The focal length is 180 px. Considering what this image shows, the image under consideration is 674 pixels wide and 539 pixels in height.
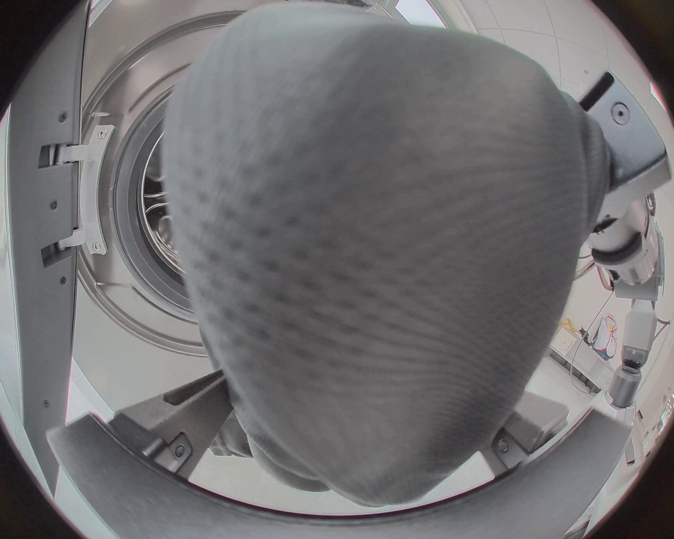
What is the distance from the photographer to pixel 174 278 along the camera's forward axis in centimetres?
20.7

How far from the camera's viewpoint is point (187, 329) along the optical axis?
20.7 cm
